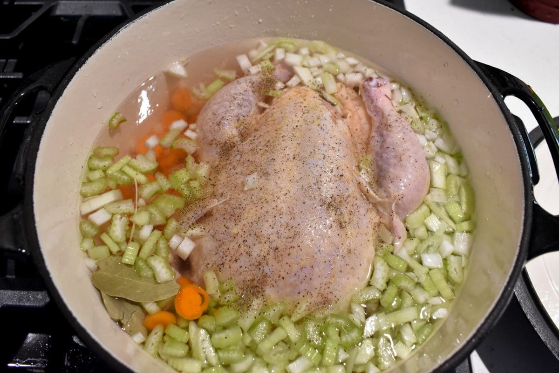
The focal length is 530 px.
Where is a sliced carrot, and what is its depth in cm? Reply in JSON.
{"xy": [191, 302], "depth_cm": 34.6}
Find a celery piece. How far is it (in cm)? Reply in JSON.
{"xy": [466, 198], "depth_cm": 40.1}
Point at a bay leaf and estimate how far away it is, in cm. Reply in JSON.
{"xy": [130, 282], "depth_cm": 34.9}
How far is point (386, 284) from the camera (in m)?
0.36
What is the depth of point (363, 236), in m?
0.35
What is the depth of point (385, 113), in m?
0.41
